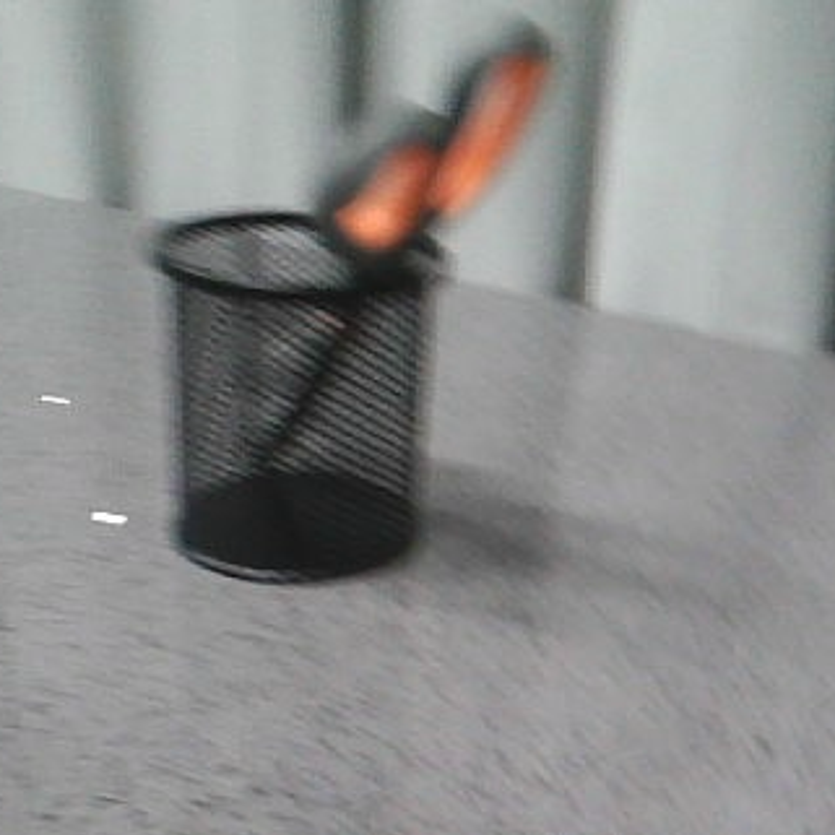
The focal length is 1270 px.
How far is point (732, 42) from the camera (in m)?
0.601
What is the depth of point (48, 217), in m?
0.737
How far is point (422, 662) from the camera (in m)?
0.367
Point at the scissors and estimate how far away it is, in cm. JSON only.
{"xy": [435, 162], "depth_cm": 32.6}
